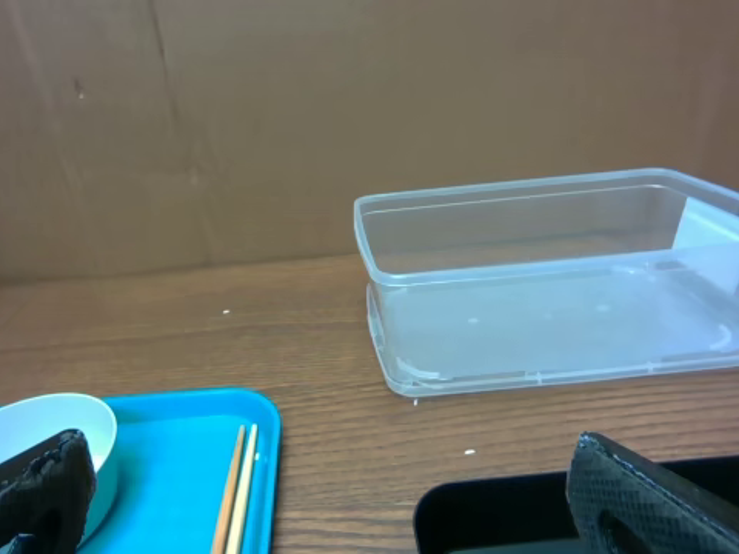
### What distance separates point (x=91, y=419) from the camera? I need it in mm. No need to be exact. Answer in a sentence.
The camera is separated from point (x=91, y=419) by 325 mm.

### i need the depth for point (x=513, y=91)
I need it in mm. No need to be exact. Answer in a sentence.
From where the picture was taken, point (x=513, y=91) is about 568 mm away.

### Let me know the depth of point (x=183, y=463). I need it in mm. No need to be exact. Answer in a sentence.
The distance between the lens and point (x=183, y=463) is 332 mm.

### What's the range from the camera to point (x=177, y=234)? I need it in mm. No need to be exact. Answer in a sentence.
Looking through the camera, point (x=177, y=234) is about 612 mm away.

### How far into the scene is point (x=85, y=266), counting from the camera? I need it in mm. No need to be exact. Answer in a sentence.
In this image, the depth of point (x=85, y=266) is roughly 622 mm.

